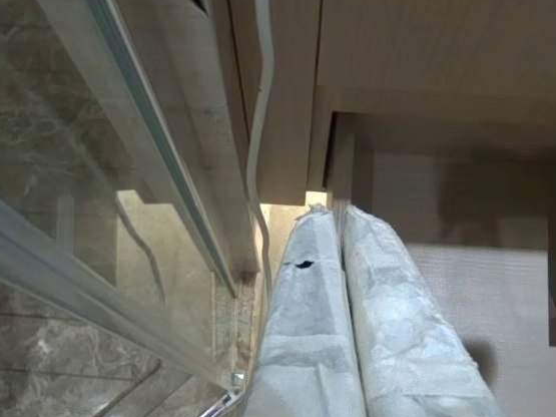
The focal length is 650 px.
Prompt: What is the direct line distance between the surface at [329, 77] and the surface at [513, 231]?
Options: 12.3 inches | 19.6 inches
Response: 12.3 inches

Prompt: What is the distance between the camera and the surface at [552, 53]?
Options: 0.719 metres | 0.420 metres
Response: 0.420 metres

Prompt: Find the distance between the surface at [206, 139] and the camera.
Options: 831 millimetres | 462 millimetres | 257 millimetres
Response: 462 millimetres

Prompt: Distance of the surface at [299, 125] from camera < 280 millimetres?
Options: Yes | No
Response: No

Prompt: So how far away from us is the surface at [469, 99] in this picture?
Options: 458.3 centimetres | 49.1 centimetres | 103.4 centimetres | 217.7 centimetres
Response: 49.1 centimetres

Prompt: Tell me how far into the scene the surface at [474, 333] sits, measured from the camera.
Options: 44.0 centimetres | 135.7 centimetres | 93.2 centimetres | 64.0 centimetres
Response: 64.0 centimetres

